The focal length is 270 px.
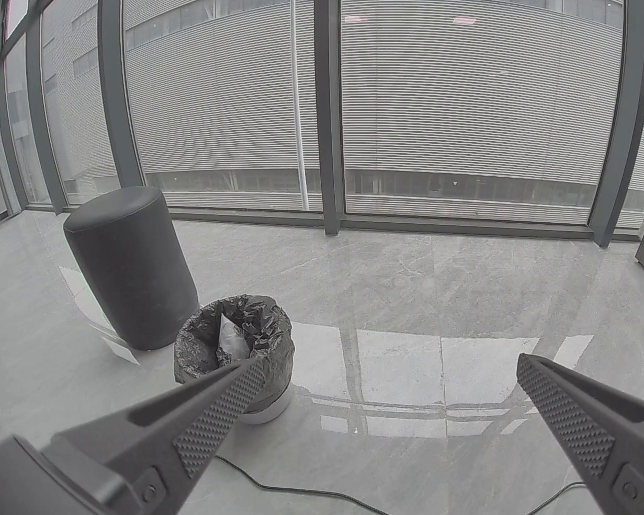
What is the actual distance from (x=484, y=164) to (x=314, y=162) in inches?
33.25

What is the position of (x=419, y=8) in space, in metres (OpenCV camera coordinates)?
(0.350, -1.028, 0.777)

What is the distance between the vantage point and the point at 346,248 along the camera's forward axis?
1.247 m

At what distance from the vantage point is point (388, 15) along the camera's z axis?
0.835 metres

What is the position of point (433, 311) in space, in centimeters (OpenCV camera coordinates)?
(36.3, 18.8, 84.2)

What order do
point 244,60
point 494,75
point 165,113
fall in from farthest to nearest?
point 165,113, point 244,60, point 494,75

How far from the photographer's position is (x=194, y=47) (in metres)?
1.159

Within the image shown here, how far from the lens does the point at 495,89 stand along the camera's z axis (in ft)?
2.817

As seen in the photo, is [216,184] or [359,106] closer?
[359,106]

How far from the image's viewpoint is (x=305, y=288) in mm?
1041

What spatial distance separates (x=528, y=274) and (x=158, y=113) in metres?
2.171

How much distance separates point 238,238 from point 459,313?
1.126m

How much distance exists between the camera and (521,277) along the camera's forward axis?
0.880 metres

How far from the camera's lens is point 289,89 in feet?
3.784

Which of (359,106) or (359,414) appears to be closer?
(359,414)

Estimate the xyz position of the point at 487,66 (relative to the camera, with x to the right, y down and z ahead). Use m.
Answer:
(0.668, -0.810, 0.817)

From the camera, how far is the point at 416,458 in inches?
19.38

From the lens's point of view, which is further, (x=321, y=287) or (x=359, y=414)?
(x=321, y=287)

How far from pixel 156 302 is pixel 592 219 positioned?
6.367ft

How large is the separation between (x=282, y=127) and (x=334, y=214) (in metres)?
0.513

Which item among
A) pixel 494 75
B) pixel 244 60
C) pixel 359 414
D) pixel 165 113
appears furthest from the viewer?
pixel 165 113

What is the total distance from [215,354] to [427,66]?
4.175 feet

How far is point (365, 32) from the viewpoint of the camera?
2.971 feet
